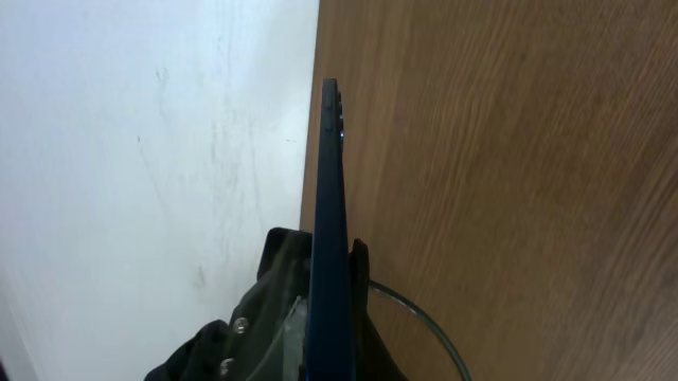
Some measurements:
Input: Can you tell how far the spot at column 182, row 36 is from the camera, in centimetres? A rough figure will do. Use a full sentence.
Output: The spot at column 182, row 36 is at a depth of 35 centimetres.
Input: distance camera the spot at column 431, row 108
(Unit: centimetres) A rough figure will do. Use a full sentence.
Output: The camera is separated from the spot at column 431, row 108 by 36 centimetres.
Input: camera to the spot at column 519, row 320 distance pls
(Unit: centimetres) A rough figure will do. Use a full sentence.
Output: The spot at column 519, row 320 sits 33 centimetres from the camera.
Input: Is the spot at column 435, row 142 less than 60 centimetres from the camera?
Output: Yes.
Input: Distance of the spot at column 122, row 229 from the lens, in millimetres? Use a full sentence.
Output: The z-distance from the camera to the spot at column 122, row 229 is 392 millimetres.
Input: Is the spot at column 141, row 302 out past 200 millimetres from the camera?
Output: Yes.
